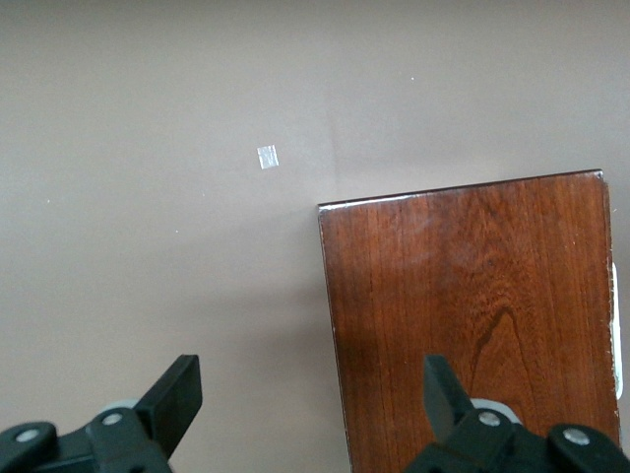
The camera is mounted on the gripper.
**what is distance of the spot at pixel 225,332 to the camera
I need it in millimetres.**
553 millimetres

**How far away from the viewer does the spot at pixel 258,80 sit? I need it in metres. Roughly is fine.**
0.52 metres

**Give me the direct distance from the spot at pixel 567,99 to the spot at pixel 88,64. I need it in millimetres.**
671 millimetres

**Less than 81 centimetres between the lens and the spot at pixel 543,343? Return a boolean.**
True

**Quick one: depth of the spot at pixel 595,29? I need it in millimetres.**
529 millimetres

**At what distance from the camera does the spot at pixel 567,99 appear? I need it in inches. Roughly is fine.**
21 inches

